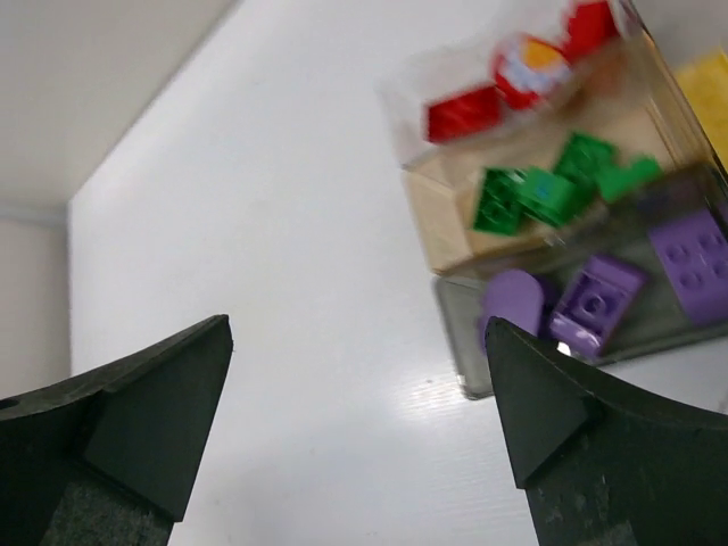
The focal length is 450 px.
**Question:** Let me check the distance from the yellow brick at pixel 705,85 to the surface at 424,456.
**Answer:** 30.8 cm

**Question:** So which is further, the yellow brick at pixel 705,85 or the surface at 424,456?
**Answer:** the surface at 424,456

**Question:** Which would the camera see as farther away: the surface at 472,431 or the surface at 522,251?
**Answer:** the surface at 472,431

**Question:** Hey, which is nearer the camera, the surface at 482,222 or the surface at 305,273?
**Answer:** the surface at 482,222

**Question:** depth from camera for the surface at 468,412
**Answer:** 33.2 cm

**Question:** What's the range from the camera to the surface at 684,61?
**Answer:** 27.6 cm

